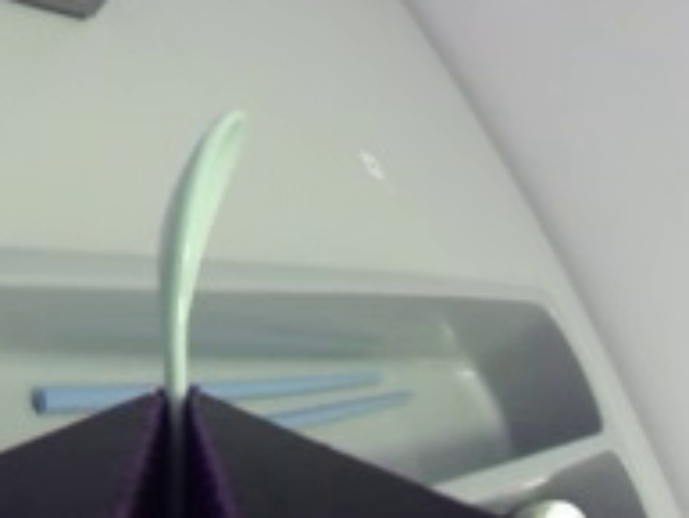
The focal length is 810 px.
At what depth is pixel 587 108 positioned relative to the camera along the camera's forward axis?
2.317 ft

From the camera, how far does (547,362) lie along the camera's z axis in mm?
419

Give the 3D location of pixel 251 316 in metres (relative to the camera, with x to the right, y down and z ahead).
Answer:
(-0.030, 0.019, 0.268)

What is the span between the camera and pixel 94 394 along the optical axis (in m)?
0.234

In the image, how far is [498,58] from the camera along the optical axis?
0.763m

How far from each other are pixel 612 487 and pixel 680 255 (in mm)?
324

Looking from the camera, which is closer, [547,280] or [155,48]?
[155,48]

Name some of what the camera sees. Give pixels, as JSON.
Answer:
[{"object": "utensil", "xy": [190, 259]}]

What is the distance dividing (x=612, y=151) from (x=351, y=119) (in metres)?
0.288

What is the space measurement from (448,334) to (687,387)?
35.7 cm

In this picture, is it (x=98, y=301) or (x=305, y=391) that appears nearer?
(x=98, y=301)

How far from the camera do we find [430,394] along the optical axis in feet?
1.297

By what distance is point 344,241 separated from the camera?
0.420m

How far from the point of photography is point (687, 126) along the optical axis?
25.66 inches

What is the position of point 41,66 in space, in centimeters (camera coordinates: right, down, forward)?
(-12.3, -7.9, 31.0)

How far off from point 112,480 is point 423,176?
50.3cm

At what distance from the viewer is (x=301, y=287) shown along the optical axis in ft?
0.889

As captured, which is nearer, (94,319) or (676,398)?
(94,319)
